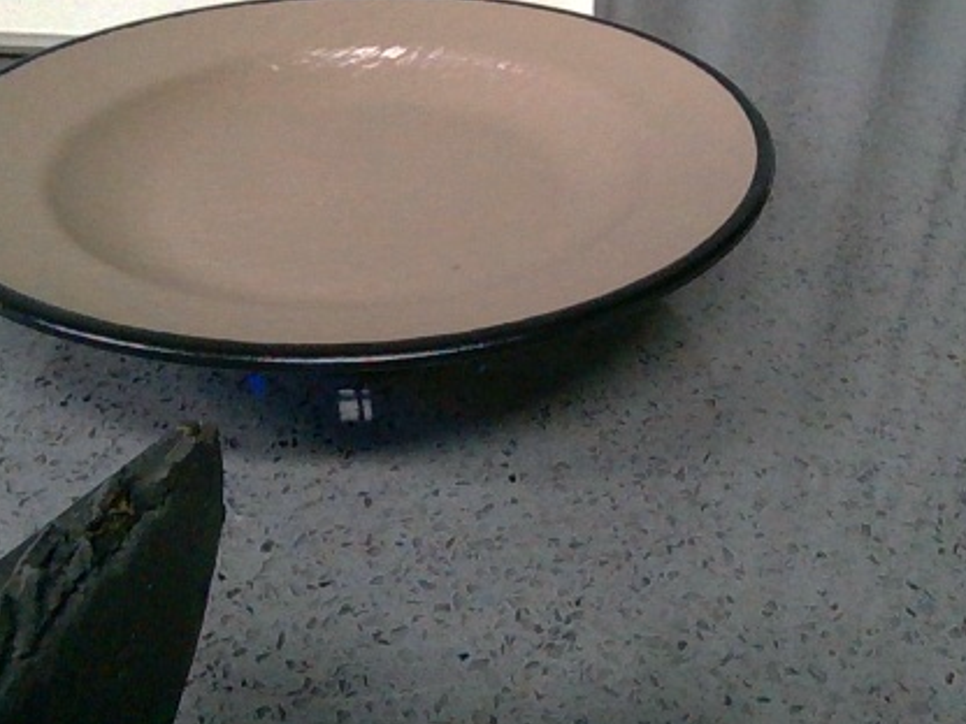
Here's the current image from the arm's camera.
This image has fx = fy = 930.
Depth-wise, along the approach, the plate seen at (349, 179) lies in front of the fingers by 0.176 m.
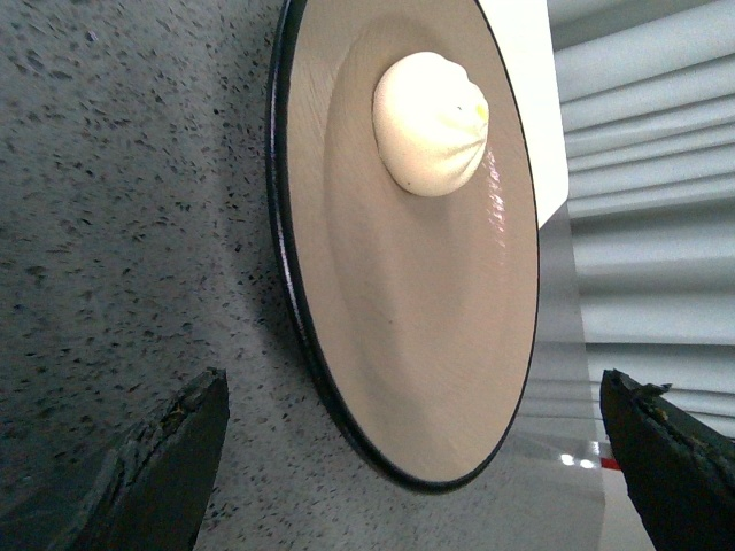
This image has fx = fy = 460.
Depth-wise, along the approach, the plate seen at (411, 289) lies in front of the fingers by 0.108 m.
